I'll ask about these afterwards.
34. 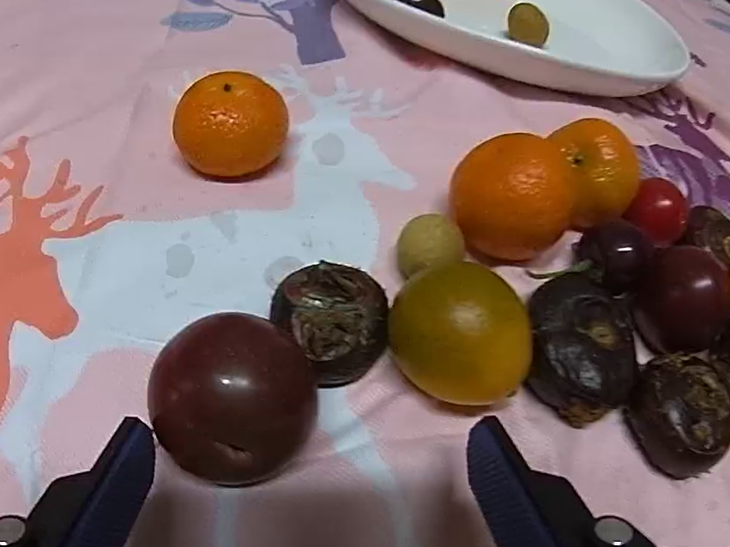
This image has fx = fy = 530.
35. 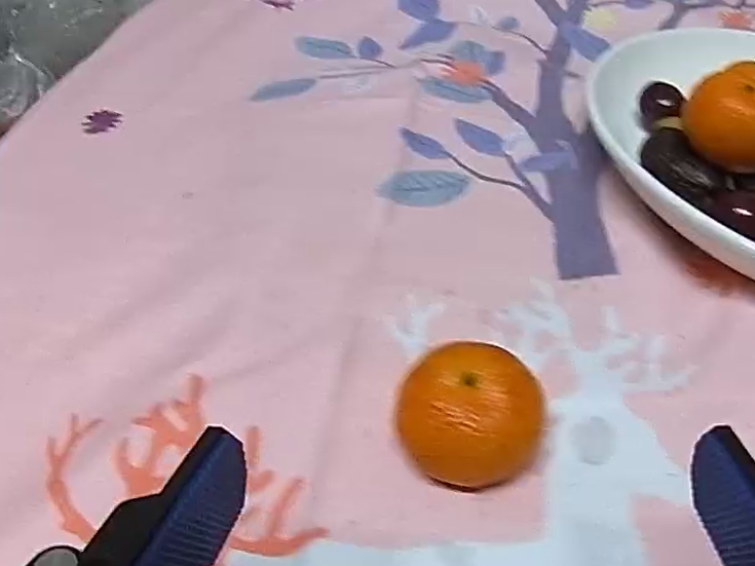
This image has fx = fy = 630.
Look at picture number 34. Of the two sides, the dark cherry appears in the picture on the left.
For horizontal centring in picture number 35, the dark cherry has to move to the left.
